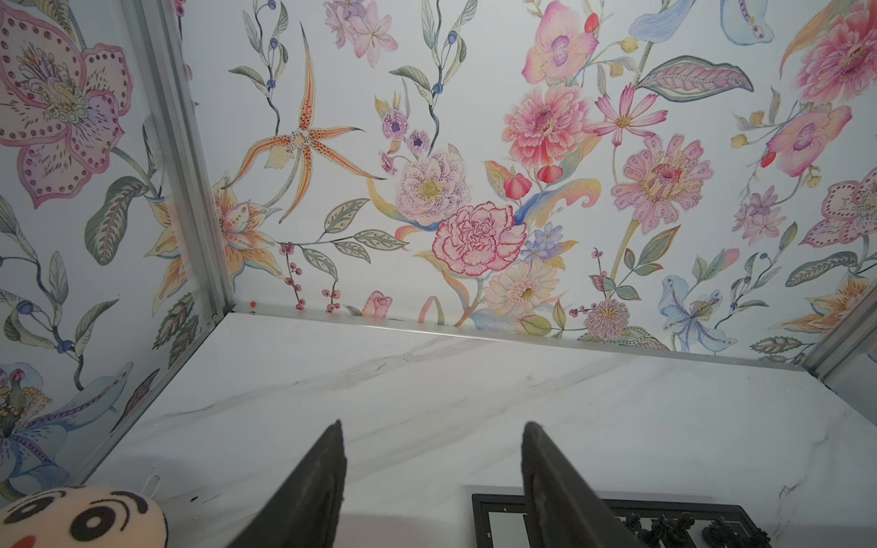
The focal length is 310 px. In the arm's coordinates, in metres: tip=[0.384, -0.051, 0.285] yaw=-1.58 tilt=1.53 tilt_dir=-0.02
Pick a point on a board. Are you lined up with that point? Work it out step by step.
Board: pixel (503, 522)
Spot straight below the gripper: below the image
Error right in the image ≈ 0.110 m
Error up in the image ≈ 0.095 m
Image right, in the arm's axes = (cos(yaw), sin(yaw)) = (cos(-1.58), sin(-1.58)) = (-0.009, -1.000)
Image up, in the arm's axes = (-sin(yaw), cos(yaw)) = (1.000, -0.009)
Move = error right × image right + error up × image up = 0.110 × (-0.009, -1.000) + 0.095 × (1.000, -0.009) = (0.094, -0.111) m
Goal = tip + move = (0.384, -0.051) + (0.094, -0.111) = (0.478, -0.162) m
Length of the move = √(0.094² + (-0.111)²) = 0.145 m
Lined up (within 0.02 m)? 0.145 ≥ 0.02, so no
